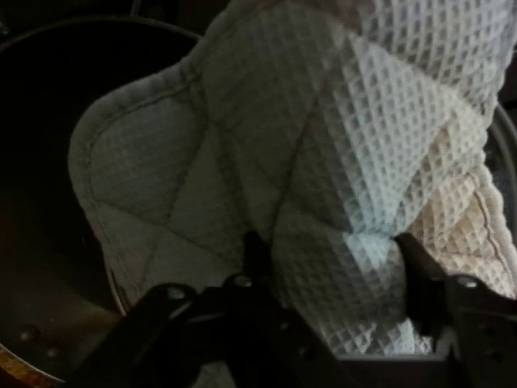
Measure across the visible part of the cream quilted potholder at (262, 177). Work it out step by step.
True size ≈ 15.7 cm
Edge pixels: (71, 177), (491, 177)
Size in the image = 491 − 71 = 420 px
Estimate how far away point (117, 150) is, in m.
0.16
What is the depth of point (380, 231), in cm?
14.0
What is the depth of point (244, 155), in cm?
14.2
